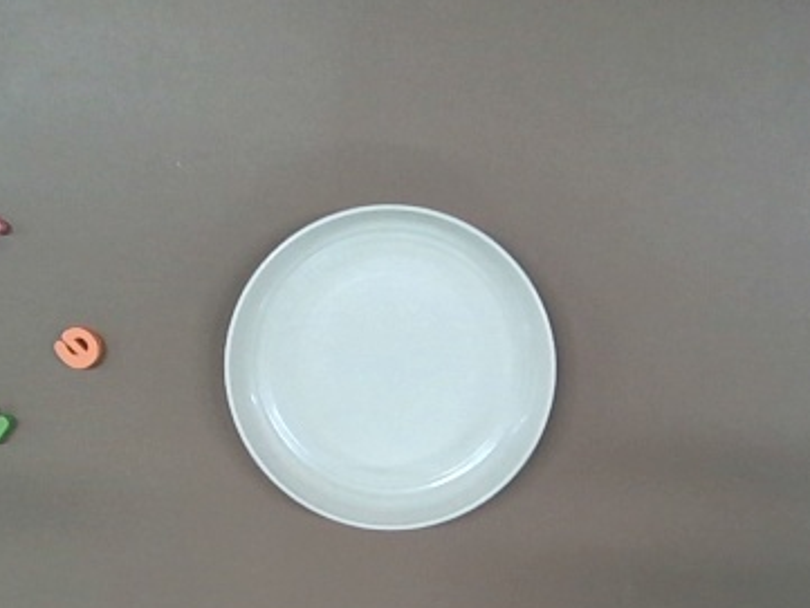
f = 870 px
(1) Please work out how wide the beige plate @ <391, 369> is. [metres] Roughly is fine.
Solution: around 0.20 meters
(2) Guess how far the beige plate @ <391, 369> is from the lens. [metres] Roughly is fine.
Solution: around 0.54 meters
